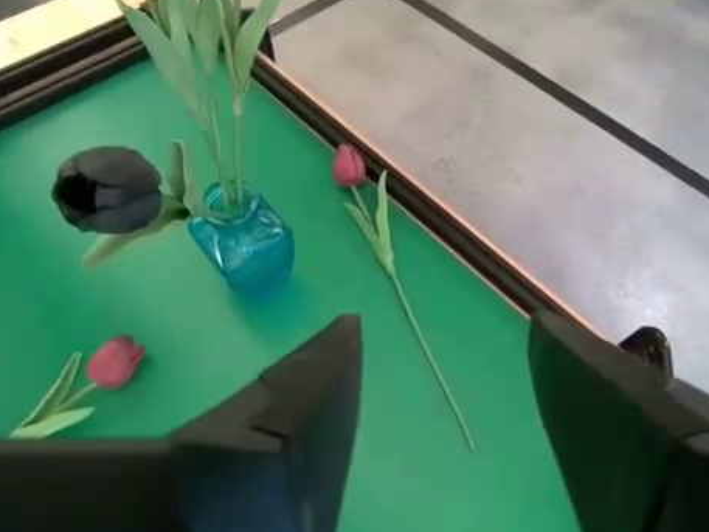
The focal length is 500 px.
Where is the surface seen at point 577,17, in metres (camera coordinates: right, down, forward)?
(0.931, -1.035, 2.010)

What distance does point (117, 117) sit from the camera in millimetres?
629

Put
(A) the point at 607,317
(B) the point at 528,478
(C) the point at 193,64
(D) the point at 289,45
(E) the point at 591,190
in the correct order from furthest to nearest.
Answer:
(D) the point at 289,45, (E) the point at 591,190, (A) the point at 607,317, (B) the point at 528,478, (C) the point at 193,64

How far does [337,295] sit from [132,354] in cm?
18.8

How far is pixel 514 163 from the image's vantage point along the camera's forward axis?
1.634 metres

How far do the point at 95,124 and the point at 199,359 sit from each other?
338 millimetres

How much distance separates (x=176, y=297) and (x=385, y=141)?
1292 millimetres

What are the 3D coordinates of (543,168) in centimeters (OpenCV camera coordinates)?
(62.8, -32.4, 162.5)

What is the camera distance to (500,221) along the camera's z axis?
1.525 metres

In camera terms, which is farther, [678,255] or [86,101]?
[678,255]

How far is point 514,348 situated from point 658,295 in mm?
1171

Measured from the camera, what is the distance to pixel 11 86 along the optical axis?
0.643 meters

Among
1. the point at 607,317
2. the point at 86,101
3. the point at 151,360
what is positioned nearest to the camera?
the point at 151,360

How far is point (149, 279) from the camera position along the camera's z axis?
20.36 inches

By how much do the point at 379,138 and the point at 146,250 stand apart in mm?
1266

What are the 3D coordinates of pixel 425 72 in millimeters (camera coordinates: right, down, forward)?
(268, -725, 1859)

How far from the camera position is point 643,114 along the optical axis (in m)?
1.734

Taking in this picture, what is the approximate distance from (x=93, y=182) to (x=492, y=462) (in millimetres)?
375

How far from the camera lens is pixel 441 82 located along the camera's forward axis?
182.8cm

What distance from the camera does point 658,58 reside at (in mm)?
1881

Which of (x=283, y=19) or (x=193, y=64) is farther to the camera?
(x=283, y=19)

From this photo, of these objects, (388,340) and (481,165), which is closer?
(388,340)

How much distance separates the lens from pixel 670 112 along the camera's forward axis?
5.697 feet
